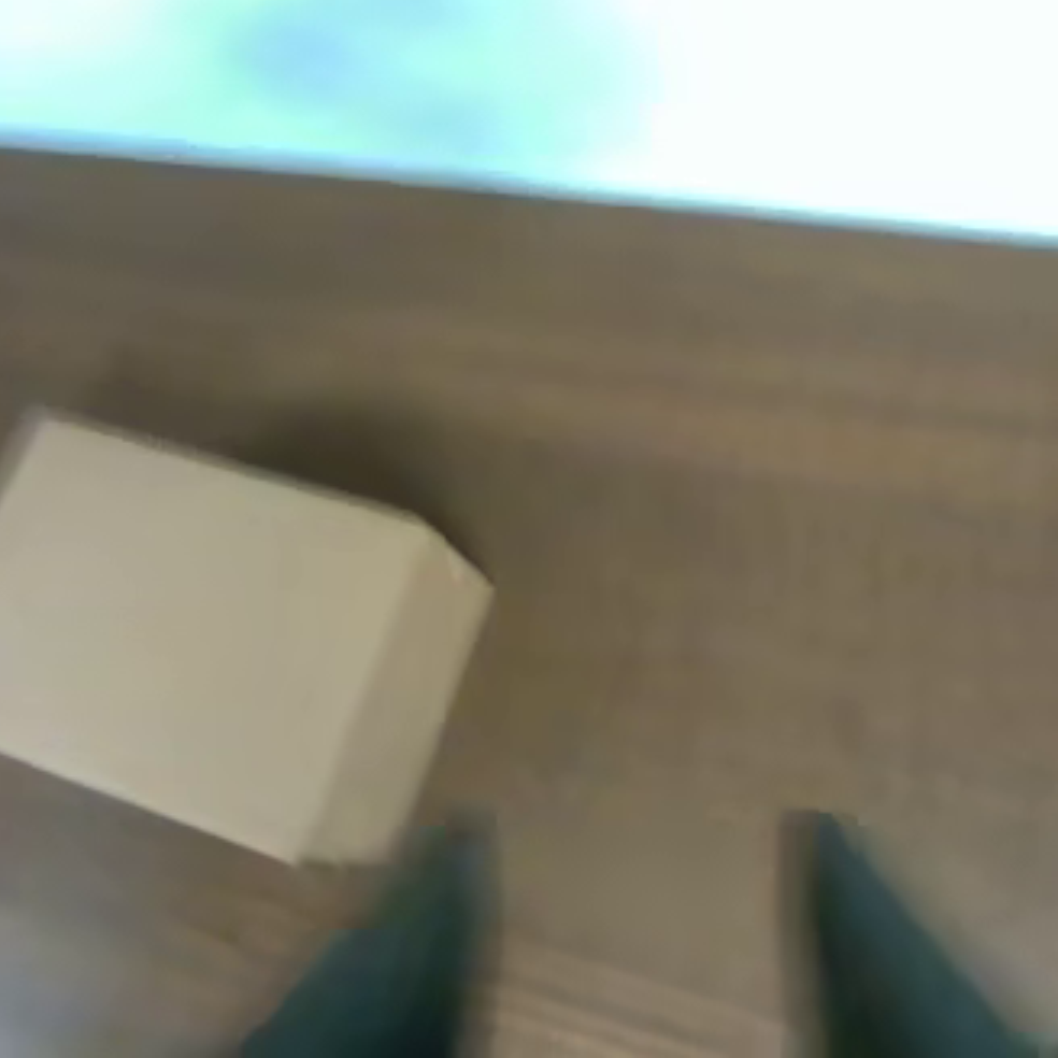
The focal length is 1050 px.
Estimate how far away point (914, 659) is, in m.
0.481
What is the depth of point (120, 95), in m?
0.601
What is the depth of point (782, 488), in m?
0.522
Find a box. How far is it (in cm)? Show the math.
Location: (172, 637)
Edges: (124, 798), (248, 469)
Apparent size = √((248 − 124)² + (798 − 469)²) = 352 px
Real size ≈ 13.8 cm
Distance = focal length × real size ÷ apparent size = 1050 × 13.8 ÷ 352 = 41.2 cm
